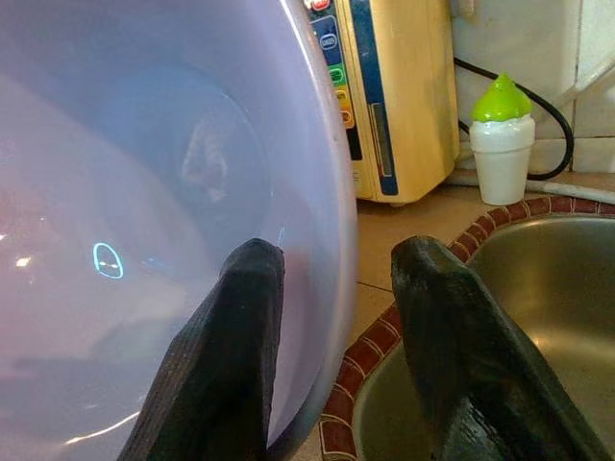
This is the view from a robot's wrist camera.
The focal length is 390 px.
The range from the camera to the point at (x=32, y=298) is 0.124 m.
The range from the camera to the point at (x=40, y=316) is 0.124 m.
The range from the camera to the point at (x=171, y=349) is 0.065 m.
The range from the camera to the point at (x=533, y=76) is 0.399 m.
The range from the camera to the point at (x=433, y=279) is 0.074 m.
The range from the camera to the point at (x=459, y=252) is 0.322 m.
